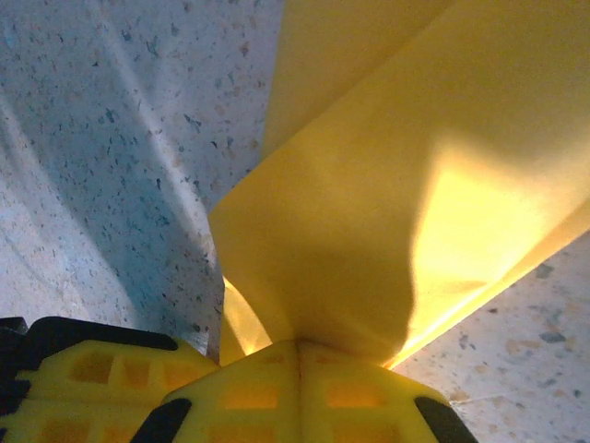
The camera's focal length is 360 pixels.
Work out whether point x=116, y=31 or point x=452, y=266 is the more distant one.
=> Point x=116, y=31.
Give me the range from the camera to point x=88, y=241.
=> 150 millimetres.
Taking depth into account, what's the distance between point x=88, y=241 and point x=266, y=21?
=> 121 millimetres.
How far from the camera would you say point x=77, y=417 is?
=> 82 millimetres.
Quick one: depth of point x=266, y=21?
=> 74 millimetres.
